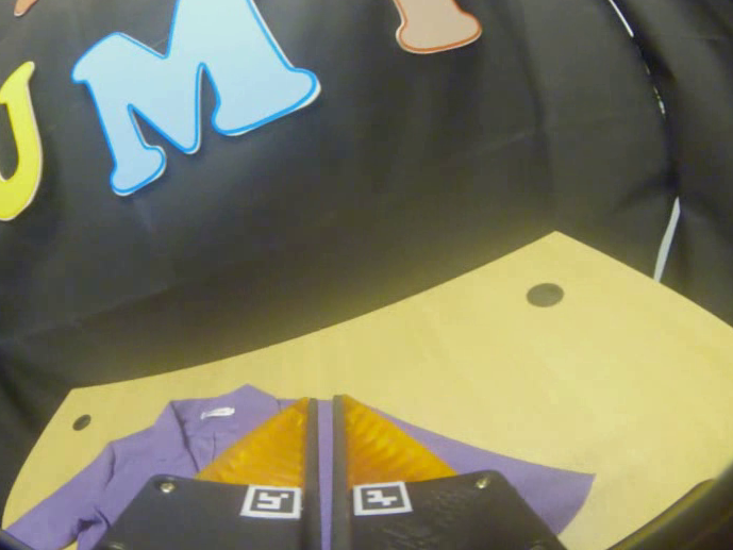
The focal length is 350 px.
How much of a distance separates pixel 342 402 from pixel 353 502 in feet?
0.232

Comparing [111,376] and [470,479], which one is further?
[111,376]

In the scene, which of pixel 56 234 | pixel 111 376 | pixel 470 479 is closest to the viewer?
pixel 470 479

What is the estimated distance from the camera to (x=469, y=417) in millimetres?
312

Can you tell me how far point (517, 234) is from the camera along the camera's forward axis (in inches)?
21.03

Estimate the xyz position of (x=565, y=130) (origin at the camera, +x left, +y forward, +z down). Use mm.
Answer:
(-335, 441, -251)

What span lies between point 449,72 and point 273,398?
1.834 ft

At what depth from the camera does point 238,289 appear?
1.625 feet

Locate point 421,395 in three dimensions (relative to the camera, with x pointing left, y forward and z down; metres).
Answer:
(-0.065, 0.361, 0.154)

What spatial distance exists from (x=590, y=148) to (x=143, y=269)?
0.770 metres

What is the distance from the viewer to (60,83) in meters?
0.295

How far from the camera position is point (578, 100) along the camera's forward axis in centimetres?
40.9

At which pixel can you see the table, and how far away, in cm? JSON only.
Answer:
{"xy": [489, 352], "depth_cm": 38.3}

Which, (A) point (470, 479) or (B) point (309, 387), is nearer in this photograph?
(A) point (470, 479)

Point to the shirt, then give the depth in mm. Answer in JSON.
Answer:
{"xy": [150, 465], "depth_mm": 309}

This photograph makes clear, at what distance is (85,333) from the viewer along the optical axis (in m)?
0.493

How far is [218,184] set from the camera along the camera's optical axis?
418 millimetres

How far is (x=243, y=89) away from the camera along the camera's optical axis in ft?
1.159

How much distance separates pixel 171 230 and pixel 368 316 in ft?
1.103
